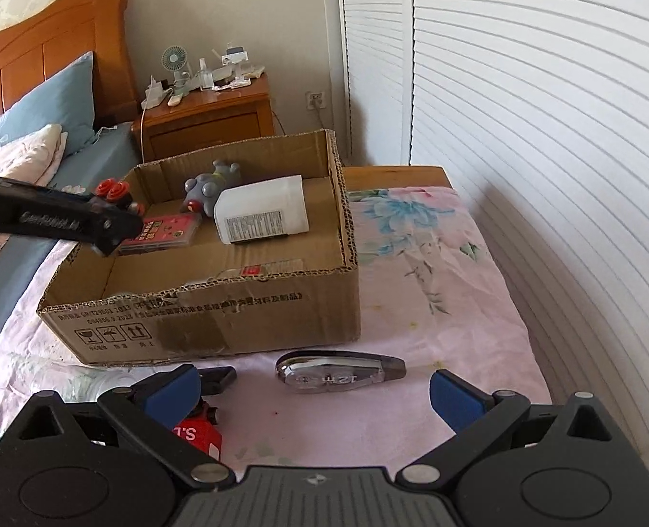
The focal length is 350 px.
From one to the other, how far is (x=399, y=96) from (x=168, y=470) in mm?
939

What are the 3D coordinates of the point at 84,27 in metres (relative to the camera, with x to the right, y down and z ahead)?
(-0.901, -0.926, 0.905)

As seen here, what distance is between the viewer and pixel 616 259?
0.889 ft

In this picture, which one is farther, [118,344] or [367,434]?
[118,344]

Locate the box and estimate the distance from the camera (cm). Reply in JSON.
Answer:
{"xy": [214, 313], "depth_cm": 22.8}

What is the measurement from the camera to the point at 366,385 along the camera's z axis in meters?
0.240

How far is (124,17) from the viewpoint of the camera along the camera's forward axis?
1.014 metres

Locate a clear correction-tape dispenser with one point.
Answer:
(341,372)

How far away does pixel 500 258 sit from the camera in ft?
1.675

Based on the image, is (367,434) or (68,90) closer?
(367,434)

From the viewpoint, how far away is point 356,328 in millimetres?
249

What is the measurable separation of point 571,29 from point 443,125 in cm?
36.7

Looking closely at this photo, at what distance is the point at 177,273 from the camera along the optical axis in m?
0.319

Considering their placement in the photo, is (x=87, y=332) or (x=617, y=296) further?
(x=617, y=296)

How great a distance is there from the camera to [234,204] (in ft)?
1.044

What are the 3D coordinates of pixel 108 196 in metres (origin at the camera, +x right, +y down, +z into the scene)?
(-0.155, -0.051, 0.222)

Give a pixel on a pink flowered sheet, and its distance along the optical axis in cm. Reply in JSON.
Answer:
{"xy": [425, 265], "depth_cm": 31.8}

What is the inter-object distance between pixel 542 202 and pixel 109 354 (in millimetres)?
494

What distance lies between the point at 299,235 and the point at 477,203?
361 millimetres

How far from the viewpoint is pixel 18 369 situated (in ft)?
0.856
